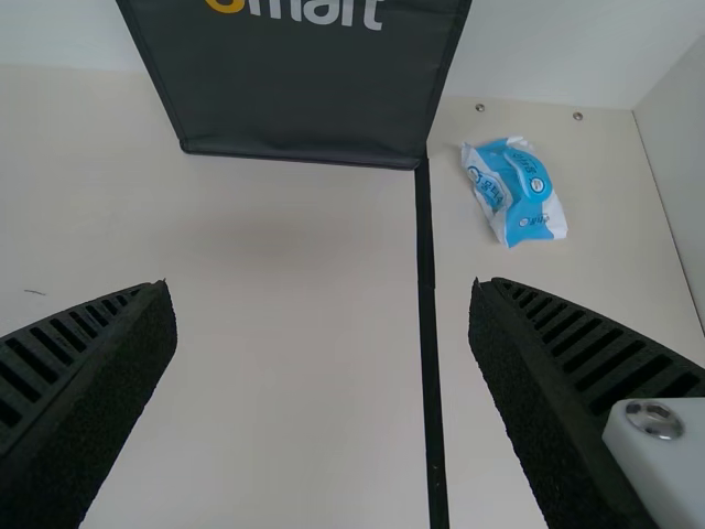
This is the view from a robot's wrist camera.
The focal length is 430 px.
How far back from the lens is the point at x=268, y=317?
442 millimeters

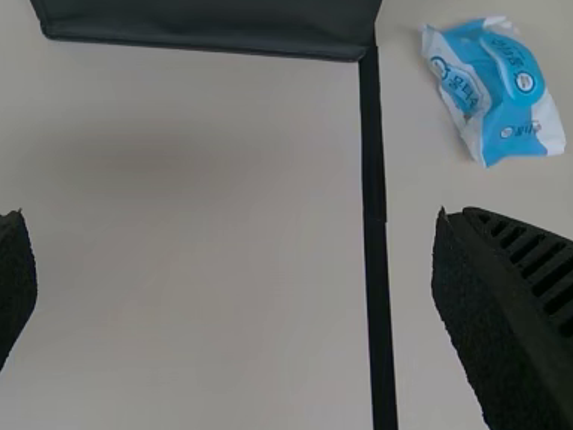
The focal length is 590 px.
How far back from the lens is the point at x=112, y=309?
426 millimeters

